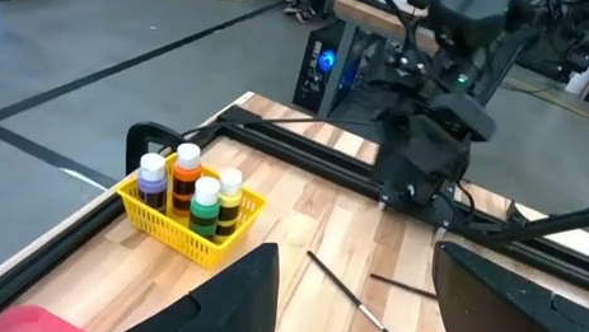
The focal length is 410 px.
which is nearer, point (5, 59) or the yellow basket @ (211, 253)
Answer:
The yellow basket @ (211, 253).
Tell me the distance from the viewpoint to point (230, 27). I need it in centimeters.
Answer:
375.8 centimeters.
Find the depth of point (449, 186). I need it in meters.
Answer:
0.710 meters.
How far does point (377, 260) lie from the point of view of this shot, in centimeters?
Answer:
58.2 centimeters.
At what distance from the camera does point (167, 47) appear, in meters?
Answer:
3.108 meters.
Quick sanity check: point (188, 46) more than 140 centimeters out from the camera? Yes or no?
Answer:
Yes.
